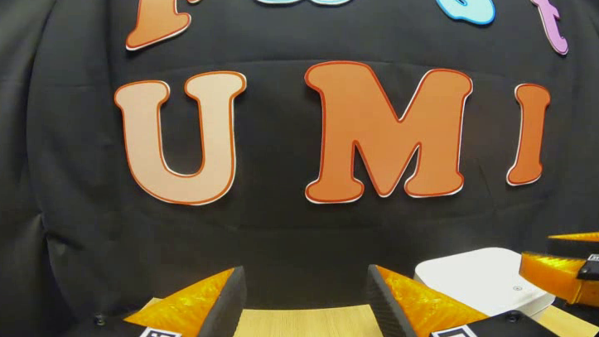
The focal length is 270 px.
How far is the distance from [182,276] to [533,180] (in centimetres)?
94.8

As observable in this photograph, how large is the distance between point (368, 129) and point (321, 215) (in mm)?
215

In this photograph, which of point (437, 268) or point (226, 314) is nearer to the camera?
point (226, 314)

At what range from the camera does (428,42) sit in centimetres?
44.8

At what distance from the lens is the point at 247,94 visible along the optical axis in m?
0.471

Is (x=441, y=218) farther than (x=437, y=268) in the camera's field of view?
Yes

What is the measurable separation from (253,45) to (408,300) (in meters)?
0.507

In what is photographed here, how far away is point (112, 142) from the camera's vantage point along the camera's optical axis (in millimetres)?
491

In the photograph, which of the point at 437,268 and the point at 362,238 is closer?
the point at 437,268

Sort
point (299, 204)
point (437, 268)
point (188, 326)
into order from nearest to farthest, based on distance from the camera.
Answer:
1. point (188, 326)
2. point (437, 268)
3. point (299, 204)

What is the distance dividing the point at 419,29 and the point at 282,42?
0.291m

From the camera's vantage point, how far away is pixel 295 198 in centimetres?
51.5

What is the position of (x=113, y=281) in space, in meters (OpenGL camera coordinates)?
(-0.502, -0.353, -0.522)

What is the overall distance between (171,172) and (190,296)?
44.5 centimetres

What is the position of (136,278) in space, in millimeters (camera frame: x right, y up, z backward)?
(-435, -338, -554)

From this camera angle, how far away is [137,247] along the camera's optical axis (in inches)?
21.28

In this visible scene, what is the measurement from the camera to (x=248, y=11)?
1.446ft

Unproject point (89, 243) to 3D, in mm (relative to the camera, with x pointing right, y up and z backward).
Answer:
(-518, -218, -479)

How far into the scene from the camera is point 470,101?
18.55 inches

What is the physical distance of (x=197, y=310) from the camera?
9.4 cm

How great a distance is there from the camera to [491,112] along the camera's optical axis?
47.5cm

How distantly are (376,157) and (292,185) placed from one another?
17.4cm

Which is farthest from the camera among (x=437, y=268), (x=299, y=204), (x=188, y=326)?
(x=299, y=204)
